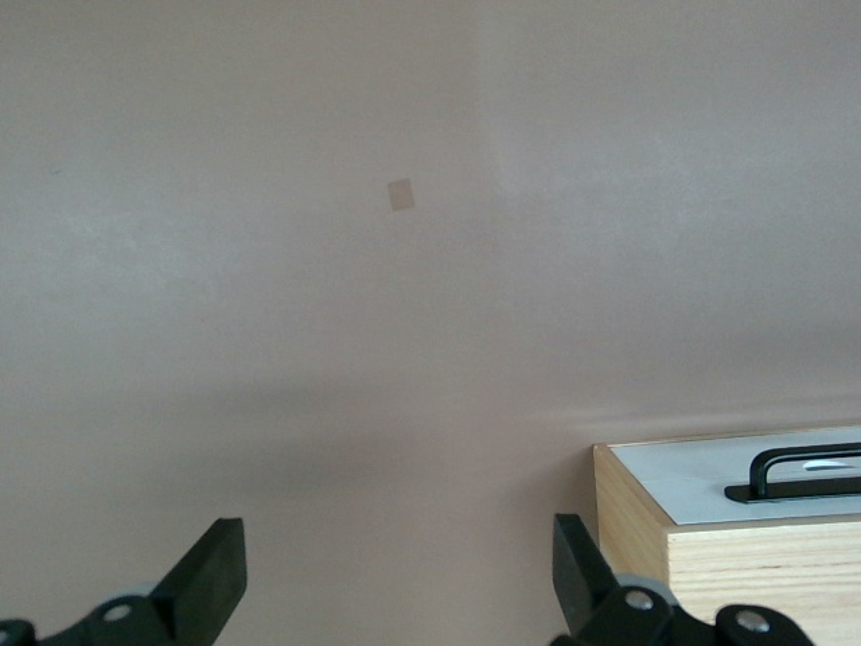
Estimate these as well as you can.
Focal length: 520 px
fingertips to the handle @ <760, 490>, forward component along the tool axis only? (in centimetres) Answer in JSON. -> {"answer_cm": 21.5}
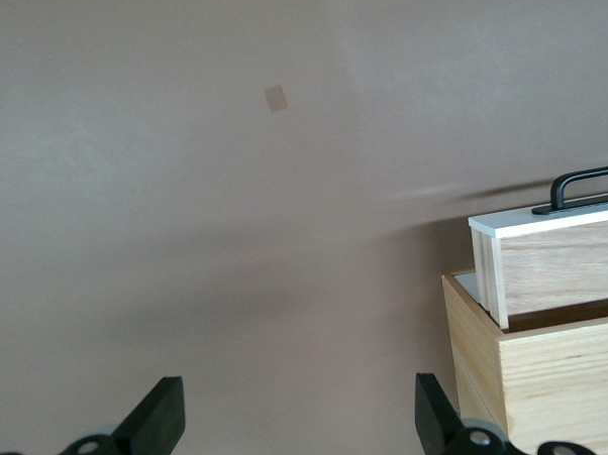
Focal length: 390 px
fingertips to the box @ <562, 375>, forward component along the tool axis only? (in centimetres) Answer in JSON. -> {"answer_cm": 18.8}
